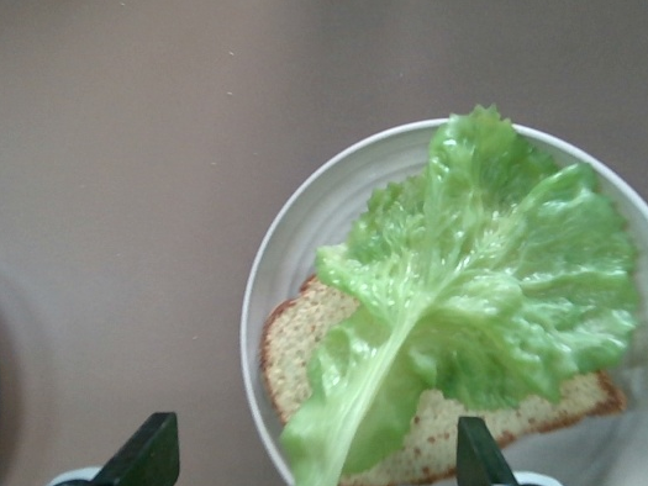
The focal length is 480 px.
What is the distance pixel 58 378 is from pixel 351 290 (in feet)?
0.835

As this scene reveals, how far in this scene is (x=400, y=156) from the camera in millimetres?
227

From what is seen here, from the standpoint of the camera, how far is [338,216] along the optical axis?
24.4 centimetres

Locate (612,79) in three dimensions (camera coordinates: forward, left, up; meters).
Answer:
(0.206, -0.129, 0.073)

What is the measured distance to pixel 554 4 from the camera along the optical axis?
0.719 ft

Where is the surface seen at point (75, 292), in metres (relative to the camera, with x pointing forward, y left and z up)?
(0.343, 0.173, -0.035)

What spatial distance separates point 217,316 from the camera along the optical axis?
287mm

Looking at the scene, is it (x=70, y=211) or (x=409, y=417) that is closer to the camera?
(x=409, y=417)

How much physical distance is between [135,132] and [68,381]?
0.178 metres

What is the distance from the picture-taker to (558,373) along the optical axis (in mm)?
172

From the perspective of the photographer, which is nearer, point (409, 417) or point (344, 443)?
point (344, 443)

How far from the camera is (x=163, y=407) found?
300 mm

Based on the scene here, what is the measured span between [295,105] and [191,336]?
15.1 centimetres

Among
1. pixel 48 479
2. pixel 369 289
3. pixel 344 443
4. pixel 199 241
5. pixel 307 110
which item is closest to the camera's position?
pixel 344 443

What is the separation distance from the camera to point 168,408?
0.298 meters

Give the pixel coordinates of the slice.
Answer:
(449, 437)

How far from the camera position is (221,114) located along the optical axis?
30.0cm

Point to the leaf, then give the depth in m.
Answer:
(486,289), 0.180 m

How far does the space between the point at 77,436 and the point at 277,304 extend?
0.193 meters
